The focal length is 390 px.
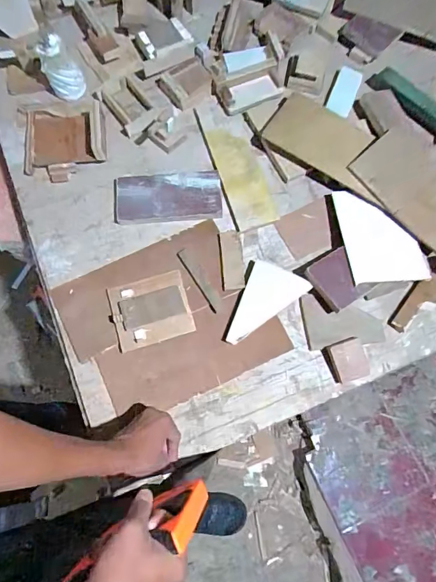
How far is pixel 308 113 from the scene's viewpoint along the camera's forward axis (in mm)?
799

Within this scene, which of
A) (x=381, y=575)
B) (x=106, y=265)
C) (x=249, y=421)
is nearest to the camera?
(x=249, y=421)

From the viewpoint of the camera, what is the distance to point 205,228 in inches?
28.61

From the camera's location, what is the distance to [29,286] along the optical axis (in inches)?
57.35

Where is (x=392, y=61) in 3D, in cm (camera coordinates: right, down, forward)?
(36.5, -47.8, 81.5)

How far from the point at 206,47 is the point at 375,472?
1.22 meters

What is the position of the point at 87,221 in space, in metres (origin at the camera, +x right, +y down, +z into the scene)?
(-0.246, -0.131, 0.734)

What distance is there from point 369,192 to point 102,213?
0.50 m

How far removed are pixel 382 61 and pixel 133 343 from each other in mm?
760

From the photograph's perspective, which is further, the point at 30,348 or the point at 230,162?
the point at 30,348

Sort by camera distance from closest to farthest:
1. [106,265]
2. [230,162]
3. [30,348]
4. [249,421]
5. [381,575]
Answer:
[249,421], [106,265], [230,162], [381,575], [30,348]

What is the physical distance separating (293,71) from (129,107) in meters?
0.35

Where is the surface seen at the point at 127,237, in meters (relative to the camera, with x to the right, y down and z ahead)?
(-0.169, -0.099, 0.725)

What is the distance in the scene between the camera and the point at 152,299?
26.45 inches

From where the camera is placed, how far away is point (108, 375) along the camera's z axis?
655 millimetres

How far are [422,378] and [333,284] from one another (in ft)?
2.59

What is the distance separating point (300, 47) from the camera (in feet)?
2.70

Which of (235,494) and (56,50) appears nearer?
(56,50)

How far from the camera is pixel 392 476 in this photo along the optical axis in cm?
115.9

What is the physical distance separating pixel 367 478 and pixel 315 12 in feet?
4.03

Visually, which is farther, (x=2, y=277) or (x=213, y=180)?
(x=2, y=277)

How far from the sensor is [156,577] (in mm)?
353

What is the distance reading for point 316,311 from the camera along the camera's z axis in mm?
680
